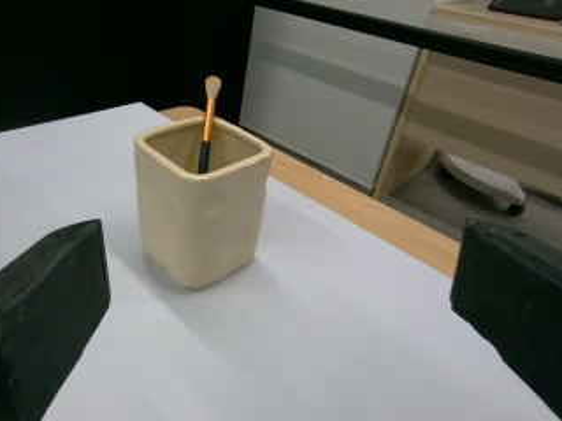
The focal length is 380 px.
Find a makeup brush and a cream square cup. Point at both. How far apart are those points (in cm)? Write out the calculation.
Makeup brush: pixel (213, 85), depth ≈ 30.2 cm
Cream square cup: pixel (199, 207), depth ≈ 24.8 cm
Offset across the image ≈ 9.8 cm
Depth offset = 30.2 − 24.8 = 5.4 cm
Distance = √(offset across the image² + depth offset²) = √(9.8² + 5.4²) = 11.2 cm
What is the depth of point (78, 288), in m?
0.069
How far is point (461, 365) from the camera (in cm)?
27.0
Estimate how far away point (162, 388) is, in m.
0.234
